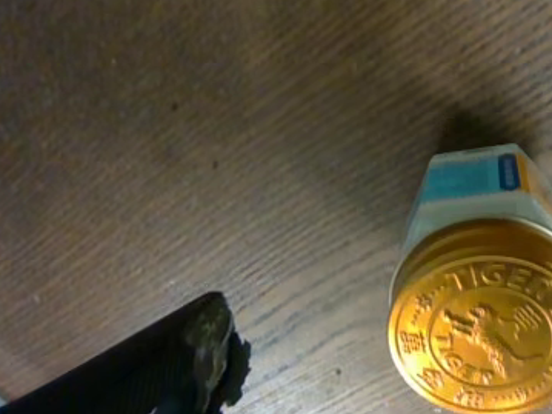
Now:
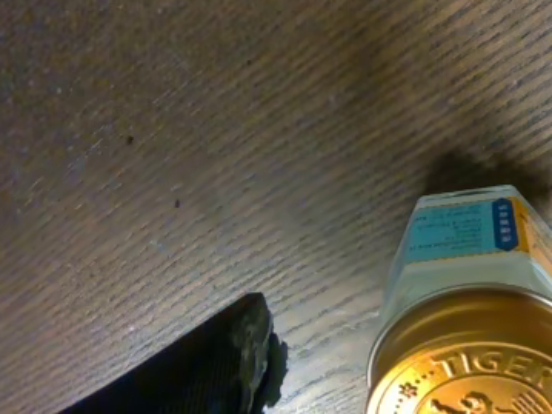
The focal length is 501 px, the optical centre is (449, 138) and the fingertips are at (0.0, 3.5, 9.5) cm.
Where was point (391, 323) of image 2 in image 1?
[409, 250]
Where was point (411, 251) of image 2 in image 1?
[426, 194]
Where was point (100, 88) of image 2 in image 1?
[149, 59]
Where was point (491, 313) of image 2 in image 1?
[496, 235]
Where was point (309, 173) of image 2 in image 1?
[334, 135]
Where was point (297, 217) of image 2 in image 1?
[322, 177]
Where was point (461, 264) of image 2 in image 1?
[470, 201]
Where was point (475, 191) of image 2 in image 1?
[483, 149]
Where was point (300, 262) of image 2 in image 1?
[325, 219]
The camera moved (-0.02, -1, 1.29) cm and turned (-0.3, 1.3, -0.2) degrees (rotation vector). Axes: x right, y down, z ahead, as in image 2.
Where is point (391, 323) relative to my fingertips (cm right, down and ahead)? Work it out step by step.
In image 1: (409, 250)
Lens distortion: small
Corrected for the turn = (409, 250) rotated by (0.3, -1.3, 0.2) degrees = (397, 247)
Shift in y = 247 - 323 = -76 px
Pixels from centre = 247 - 138 = 109 px
Depth = (focal length * move down - pixels from centre * move ahead) / shift = (501 * (-1) - 109 * 1.29) / (-76) = (-501 - 140.61) / (-76) = -641.61 / (-76) = 8.4 cm
Right of the camera = (x - centre x) * depth / focal length = (391 - 449) * 8.4 / 501 = -1.0 cm
Down from the camera = (y - centre y) * depth / focal length = (323 - 138) * 8.4 / 501 = 3.1 cm
From the fingertips = (right, down, depth) - fingertips = (-1.0, 3.1, 8.4) - (0.0, 3.5, 9.5) = (-1.0, -0.4, -1.1) cm
Between the fingers? yes
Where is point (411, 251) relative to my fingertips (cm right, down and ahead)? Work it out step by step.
In image 1: (426, 194)
Lens distortion: small
Corrected for the turn = (426, 194) rotated by (0.3, -1.3, 0.2) degrees = (414, 191)
Shift in y = 191 - 251 = -60 px
Pixels from centre = 191 - 138 = 53 px
Depth = (focal length * move down - pixels from centre * move ahead) / shift = (501 * (-1) - 53 * 1.29) / (-60) = (-501 - 68.37) / (-60) = -569.37 / (-60) = 9.5 cm
Right of the camera = (x - centre x) * depth / focal length = (411 - 449) * 9.5 / 501 = -0.7 cm
Down from the camera = (y - centre y) * depth / focal length = (251 - 138) * 9.5 / 501 = 2.1 cm
From the fingertips = (right, down, depth) - fingertips = (-0.7, 2.1, 9.5) - (0.0, 3.5, 9.5) = (-0.7, -1.4, 0.0) cm
Between the fingers? maybe
